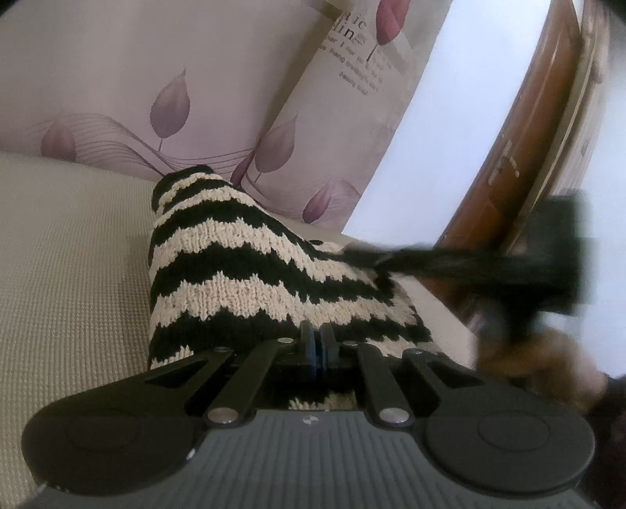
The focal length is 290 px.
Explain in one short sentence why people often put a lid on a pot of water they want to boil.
A lid traps heat so the water boils faster.
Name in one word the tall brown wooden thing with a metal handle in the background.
Door
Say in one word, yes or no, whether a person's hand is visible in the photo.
Yes
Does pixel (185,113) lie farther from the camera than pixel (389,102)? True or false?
False
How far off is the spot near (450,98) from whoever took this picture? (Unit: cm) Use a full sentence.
Looking through the camera, the spot near (450,98) is about 52.6 centimetres away.
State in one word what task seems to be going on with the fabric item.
Folding
